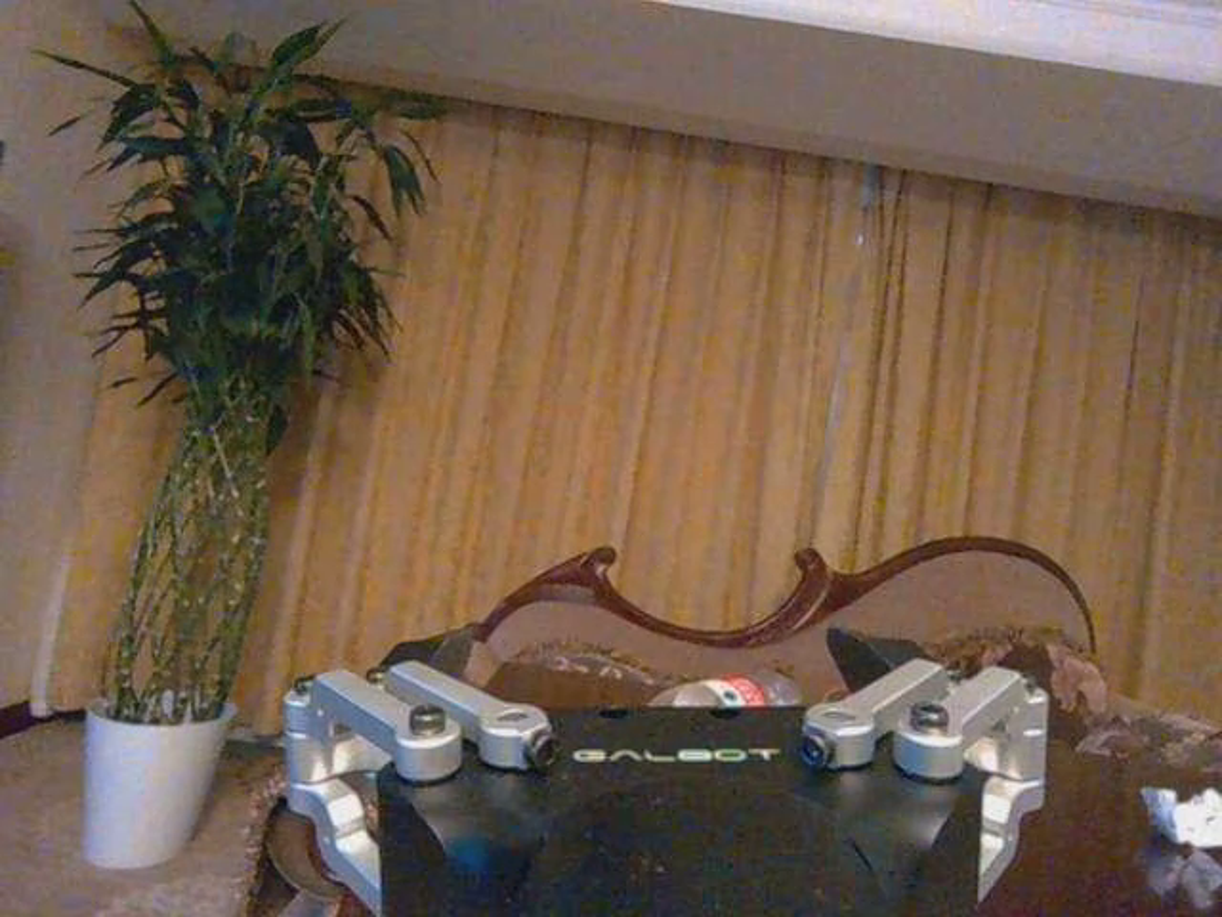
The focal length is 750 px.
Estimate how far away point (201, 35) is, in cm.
232.3
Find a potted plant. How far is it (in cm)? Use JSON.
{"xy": [231, 243], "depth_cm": 176.5}
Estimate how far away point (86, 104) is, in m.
2.29
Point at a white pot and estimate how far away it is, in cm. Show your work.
Pixel: (146, 772)
Opposite edges: (156, 861), (160, 724)
Span in pixels = √((160 − 156)² + (861 − 724)²) = 137 px
True span ≈ 33.8 cm
Depth = focal length × true span / span in pixels = 750 × 33.8 / 137 = 185.0 cm
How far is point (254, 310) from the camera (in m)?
1.84
